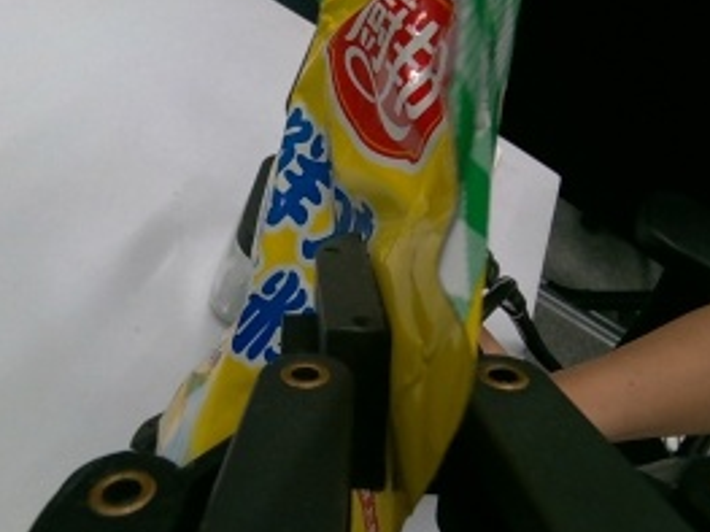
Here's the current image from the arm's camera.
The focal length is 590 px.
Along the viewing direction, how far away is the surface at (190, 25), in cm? The depth is 50.2cm.
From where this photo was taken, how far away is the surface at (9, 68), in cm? The surface at (9, 68) sits about 39.1cm away.
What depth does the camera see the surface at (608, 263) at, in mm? Roughly 1671mm from the viewpoint.
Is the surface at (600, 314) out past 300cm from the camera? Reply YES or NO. NO
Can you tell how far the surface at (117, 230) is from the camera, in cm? Maybe 35.4cm.
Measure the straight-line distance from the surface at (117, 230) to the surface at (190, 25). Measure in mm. Around 238mm, point to point.
